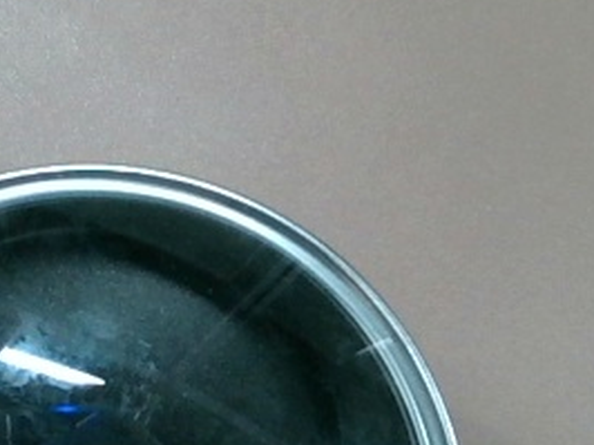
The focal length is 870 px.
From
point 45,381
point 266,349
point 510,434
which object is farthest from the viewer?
point 510,434

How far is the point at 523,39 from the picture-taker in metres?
0.307

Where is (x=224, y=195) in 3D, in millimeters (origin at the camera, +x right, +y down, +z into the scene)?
(-16, -6, 190)

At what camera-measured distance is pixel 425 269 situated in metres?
0.296

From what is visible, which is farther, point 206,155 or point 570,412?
point 570,412

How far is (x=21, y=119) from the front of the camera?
0.869 feet

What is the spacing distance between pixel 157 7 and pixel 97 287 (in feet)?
0.382

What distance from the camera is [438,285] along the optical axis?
0.974ft

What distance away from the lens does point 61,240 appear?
0.193 metres

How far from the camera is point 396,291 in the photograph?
293mm

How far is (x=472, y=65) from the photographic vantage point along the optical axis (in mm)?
302

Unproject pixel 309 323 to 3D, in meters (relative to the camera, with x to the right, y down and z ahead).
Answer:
(0.002, 0.024, 0.206)

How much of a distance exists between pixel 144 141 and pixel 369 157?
7.4 centimetres

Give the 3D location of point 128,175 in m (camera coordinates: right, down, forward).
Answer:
(-0.037, -0.010, 0.188)

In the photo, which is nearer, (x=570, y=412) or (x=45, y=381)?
(x=45, y=381)

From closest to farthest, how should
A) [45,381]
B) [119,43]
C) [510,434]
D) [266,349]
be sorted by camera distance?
[45,381], [266,349], [119,43], [510,434]

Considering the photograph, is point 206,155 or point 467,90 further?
point 467,90

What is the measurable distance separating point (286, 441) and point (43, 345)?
2.55 inches

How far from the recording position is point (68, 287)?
19.3 cm

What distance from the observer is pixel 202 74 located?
0.917ft

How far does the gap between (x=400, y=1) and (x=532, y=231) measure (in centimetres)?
8.8

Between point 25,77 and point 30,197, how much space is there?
95mm
